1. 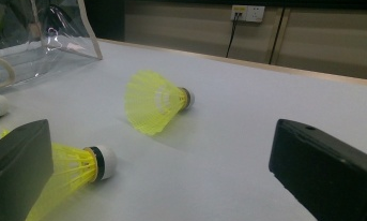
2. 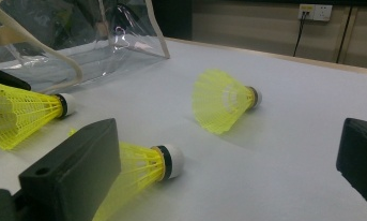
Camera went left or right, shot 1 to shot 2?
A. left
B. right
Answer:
A
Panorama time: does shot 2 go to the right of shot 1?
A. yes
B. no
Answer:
B
